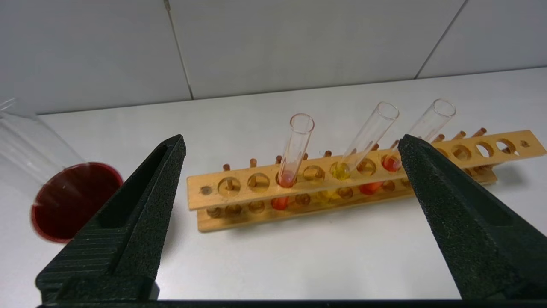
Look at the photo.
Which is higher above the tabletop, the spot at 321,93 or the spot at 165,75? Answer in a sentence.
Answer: Of the spot at 321,93 and the spot at 165,75, the spot at 165,75 is higher.
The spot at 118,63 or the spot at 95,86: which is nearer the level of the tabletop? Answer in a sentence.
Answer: Of the spot at 118,63 and the spot at 95,86, the spot at 95,86 is lower.
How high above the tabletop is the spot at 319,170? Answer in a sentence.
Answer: The spot at 319,170 is 8.5cm above the tabletop.
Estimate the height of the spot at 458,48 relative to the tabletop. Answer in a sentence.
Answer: Measured up from the tabletop, the spot at 458,48 is at 6.6cm.
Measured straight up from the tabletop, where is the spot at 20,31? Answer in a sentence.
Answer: The spot at 20,31 is 13.7cm above the tabletop.
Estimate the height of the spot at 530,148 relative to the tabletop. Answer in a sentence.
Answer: Relative to the tabletop, the height of the spot at 530,148 is 8.8cm.
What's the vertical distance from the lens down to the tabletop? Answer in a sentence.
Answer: The camera is 35.0cm above the tabletop.
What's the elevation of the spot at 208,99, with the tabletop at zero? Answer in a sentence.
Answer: Measured up from the tabletop, the spot at 208,99 is at 0.0cm.
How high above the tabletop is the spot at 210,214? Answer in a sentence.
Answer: Relative to the tabletop, the height of the spot at 210,214 is 1.9cm.
